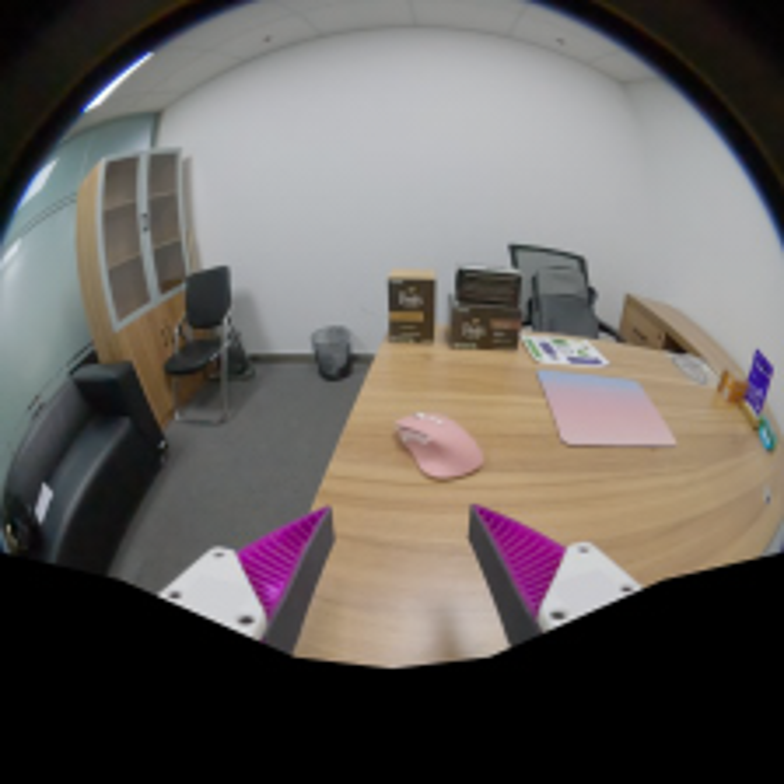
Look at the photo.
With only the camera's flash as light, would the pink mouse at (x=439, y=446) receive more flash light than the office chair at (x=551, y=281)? yes
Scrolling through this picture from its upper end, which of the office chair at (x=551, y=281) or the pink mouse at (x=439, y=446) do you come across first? the office chair
